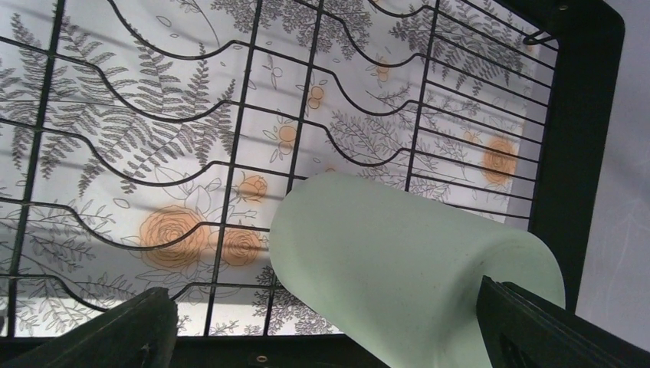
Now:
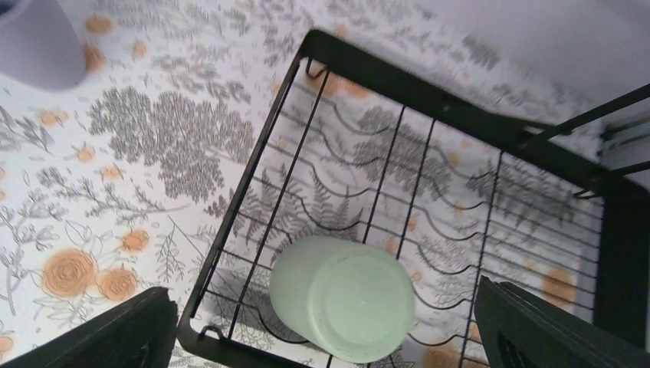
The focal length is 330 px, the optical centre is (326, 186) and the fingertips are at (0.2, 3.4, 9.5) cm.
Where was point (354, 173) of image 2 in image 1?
[211, 18]
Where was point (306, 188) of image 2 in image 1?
[122, 50]
